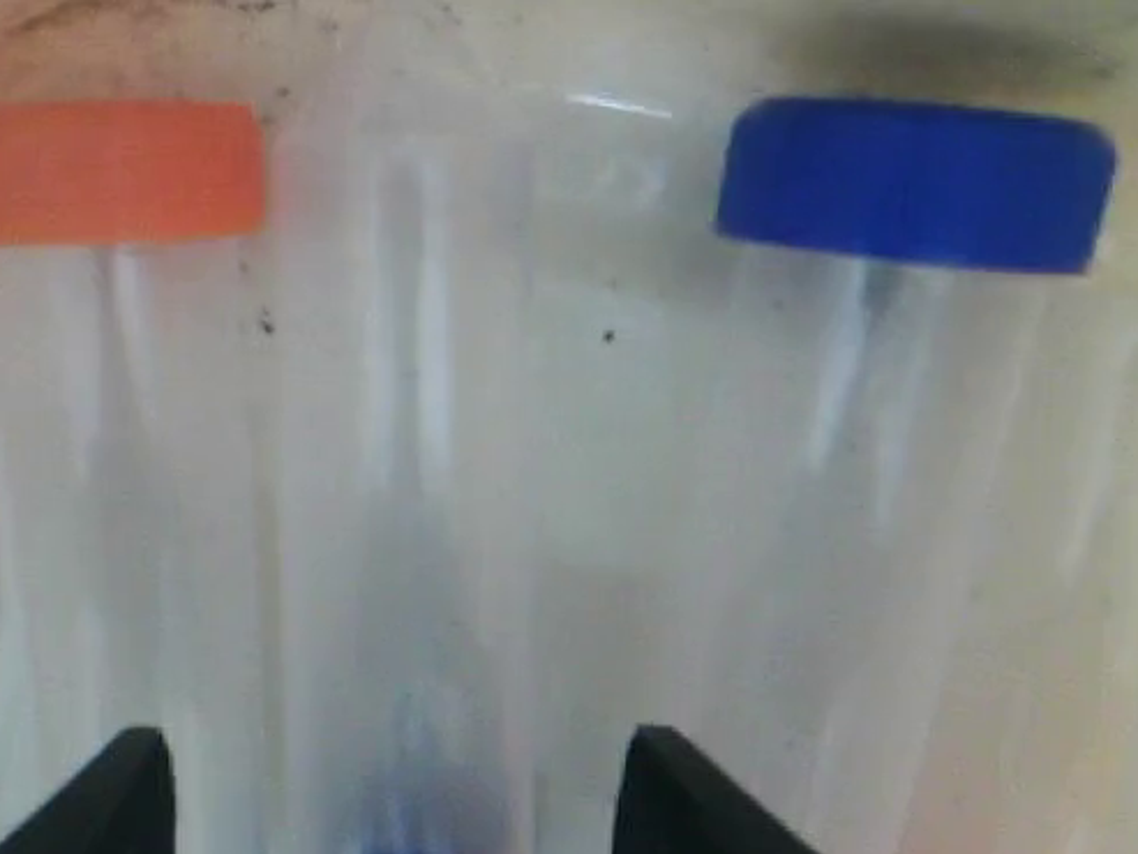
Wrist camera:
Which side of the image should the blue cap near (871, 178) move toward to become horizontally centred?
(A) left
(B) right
(A)
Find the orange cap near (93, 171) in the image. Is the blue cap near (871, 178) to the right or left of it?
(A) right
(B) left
(A)
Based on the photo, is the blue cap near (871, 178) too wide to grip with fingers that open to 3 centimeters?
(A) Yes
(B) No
(B)
